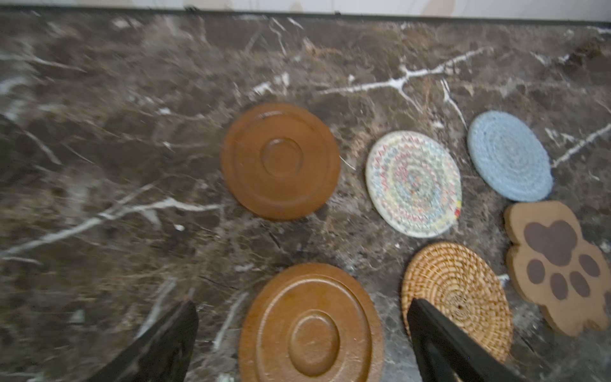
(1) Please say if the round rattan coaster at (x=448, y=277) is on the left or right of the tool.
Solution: Should be right.
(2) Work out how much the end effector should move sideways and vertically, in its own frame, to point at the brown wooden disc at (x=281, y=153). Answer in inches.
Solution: The gripper should go 0.7 inches left and 1.0 inches up.
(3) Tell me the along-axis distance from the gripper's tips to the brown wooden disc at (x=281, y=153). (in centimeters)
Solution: Roughly 13.6 centimeters.
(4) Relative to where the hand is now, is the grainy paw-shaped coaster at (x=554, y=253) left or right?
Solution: Going by the photo, right.
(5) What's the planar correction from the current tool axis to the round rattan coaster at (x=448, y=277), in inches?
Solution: Go 5.4 inches right and 2.6 inches down.
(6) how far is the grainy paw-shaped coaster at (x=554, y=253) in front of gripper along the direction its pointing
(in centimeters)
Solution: About 10.6 centimeters.
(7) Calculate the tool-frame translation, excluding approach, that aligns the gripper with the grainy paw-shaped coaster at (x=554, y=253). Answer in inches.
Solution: Go 10.3 inches right and 2.6 inches down.
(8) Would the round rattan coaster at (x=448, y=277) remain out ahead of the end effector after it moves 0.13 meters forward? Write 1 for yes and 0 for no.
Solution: 0
